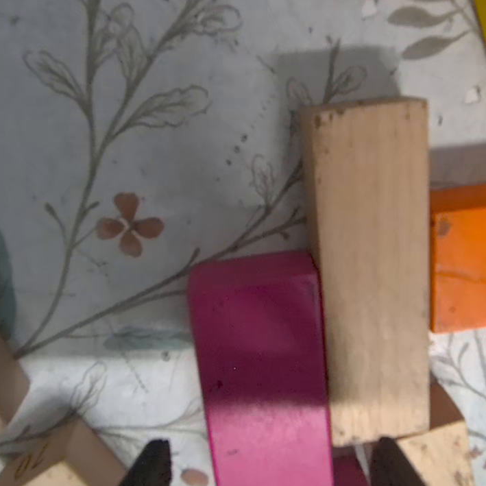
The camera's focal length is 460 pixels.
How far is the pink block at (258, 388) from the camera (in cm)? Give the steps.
Physical size ≈ 2.7 cm
Opposite edges: (203, 397), (325, 379)
Size in the image = sqrt((325 - 203)^2 + (397 - 379)^2) = 123 px
Distance from the camera = focal length * physical size / size in the image = 460 * 2.7 / 123 = 10.1 cm
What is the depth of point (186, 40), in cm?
9.7
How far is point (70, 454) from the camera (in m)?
0.11
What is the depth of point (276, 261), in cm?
10.4
